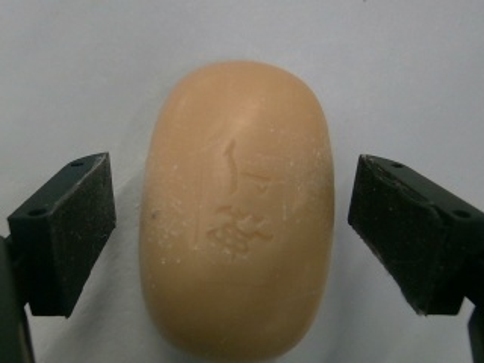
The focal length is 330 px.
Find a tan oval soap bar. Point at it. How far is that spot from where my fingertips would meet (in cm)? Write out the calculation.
Where the fingertips would meet: pixel (226, 167), depth ≈ 10.8 cm
Tan oval soap bar: pixel (236, 215), depth ≈ 9.1 cm
Ahead = object depth − fingertip depth = 9.1 − 10.8 = -1.7 cm
Right of the fingertips ≈ 0.2 cm
Down from the fingertips ≈ 1.4 cm
Straight-line distance = √(ahead² + right² + down²) = √((-1.7)² + 0.2² + 1.4²) = 2.2 cm
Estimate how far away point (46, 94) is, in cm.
12.2
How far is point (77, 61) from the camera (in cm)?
12.4
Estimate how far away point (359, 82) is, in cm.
12.7
